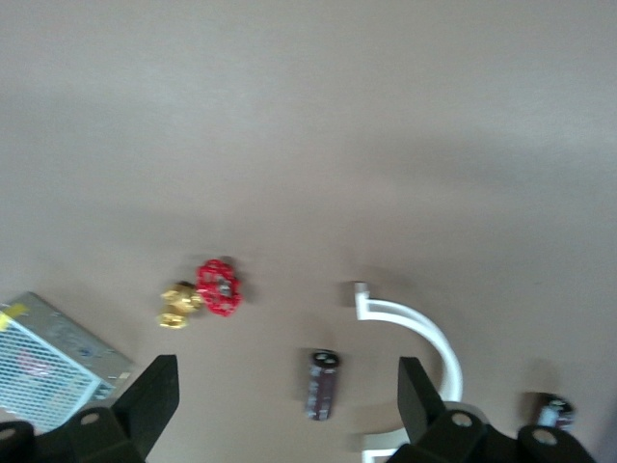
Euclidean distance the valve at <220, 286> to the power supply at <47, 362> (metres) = 0.196
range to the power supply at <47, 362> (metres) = 0.358
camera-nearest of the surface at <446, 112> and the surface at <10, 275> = surface at <446, 112>
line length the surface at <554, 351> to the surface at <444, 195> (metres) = 0.190
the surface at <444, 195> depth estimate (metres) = 0.321
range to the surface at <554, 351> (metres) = 0.354
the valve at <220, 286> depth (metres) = 0.323
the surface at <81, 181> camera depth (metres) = 0.340
